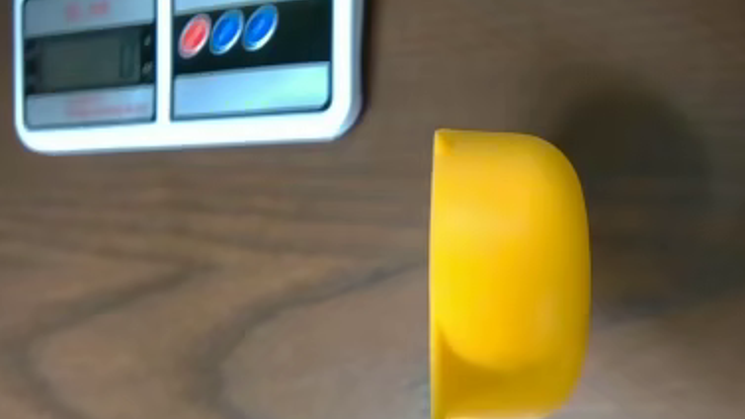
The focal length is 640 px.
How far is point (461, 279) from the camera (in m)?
0.110
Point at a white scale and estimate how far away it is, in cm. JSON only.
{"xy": [186, 32], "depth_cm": 23.6}
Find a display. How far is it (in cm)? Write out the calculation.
Pixel: (85, 60)
Endpoints: (86, 33), (91, 88)
Size in the image = √((91 - 86)² + (88 - 33)²) = 55 px
Physical size ≈ 2.2 cm
Distance = focal length × physical size / size in the image = 640 × 2.2 / 55 = 25.6 cm
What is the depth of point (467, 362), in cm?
10.9
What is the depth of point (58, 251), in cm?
27.0
